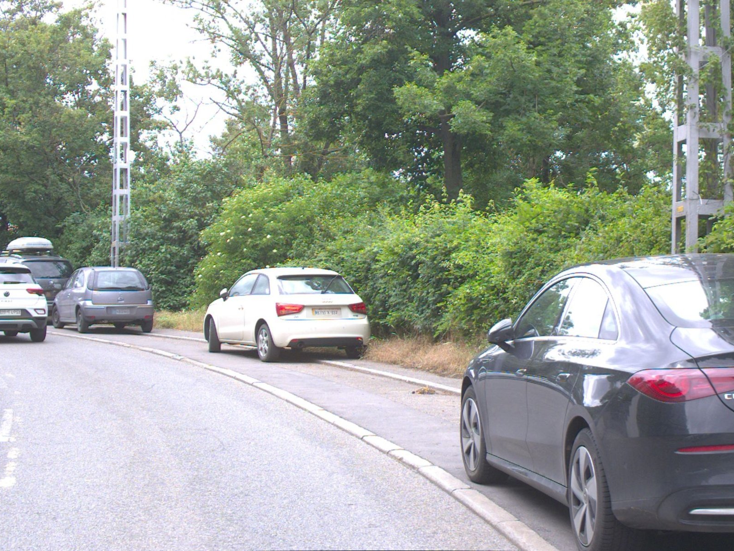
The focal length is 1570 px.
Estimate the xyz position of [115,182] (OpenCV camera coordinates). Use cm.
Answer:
(-703, -257, 4387)

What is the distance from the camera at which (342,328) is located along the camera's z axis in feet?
78.1

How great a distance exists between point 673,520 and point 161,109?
4107 centimetres

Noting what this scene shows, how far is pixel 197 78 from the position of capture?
50.2m

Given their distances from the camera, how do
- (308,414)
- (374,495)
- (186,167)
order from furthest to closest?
(186,167) > (308,414) > (374,495)

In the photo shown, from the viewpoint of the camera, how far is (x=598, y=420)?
24.0 ft

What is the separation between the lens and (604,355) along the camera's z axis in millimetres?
7703

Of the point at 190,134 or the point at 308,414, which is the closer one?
the point at 308,414

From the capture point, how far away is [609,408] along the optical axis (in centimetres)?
730

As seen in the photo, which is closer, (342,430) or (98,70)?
(342,430)

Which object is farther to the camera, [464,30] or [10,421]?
[464,30]

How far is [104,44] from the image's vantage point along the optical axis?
42.8m

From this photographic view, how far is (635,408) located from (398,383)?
12609 mm

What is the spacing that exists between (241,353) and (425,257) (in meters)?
4.67

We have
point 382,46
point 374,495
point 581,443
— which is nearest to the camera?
point 581,443

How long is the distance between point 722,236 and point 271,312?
1148 centimetres

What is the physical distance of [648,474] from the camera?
22.8ft

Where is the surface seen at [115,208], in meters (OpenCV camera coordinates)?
(-6.54, -1.73, 40.93)

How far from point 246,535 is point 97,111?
3348 centimetres

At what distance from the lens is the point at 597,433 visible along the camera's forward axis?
25.7ft

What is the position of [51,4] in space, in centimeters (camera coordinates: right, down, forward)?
(-966, -821, 4808)

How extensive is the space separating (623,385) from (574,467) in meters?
1.17

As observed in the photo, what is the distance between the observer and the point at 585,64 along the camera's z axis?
1114 inches
